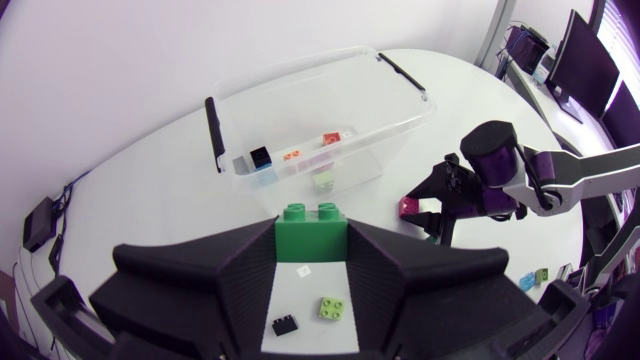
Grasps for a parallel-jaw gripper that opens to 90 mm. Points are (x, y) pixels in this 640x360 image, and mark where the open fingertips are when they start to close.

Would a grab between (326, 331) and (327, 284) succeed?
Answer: Yes

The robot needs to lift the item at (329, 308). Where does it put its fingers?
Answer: [[313, 305], [348, 311]]

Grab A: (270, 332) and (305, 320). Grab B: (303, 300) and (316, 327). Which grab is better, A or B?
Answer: A

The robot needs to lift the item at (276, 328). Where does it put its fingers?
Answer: [[279, 310], [293, 336]]

